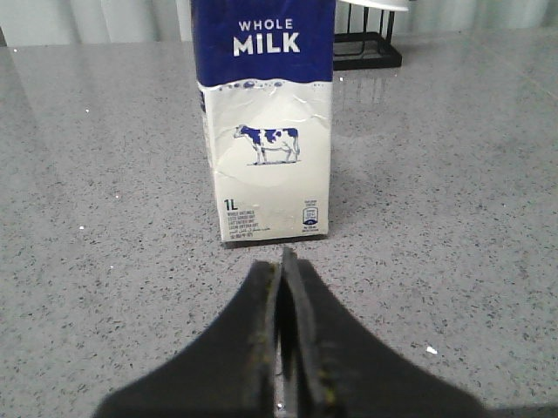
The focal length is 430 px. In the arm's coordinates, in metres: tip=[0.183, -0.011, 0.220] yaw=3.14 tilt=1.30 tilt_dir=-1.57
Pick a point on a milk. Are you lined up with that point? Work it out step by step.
Milk: pixel (263, 123)
Where the gripper would land if lowered straight down: below the image
Gap right in the image ≈ -0.008 m
Gap up in the image ≈ 0.152 m
Image right, in the arm's axes = (cos(yaw), sin(yaw)) = (cos(3.14), sin(3.14)) = (-1.000, 0.002)
Image up, in the arm's axes = (-sin(yaw), cos(yaw)) = (-0.002, -1.000)
Move = gap right · image right + gap up · image up = -0.008 · (-1.000, 0.002) + 0.152 · (-0.002, -1.000) = (0.008, -0.152) m
Target = tip + move = (0.183, -0.011) + (0.008, -0.152) = (0.191, -0.163) m
Length of the move = √(0.008² + (-0.152)²) = 0.152 m
Lined up (within 0.02 m)? 0.152 ≥ 0.02, so no
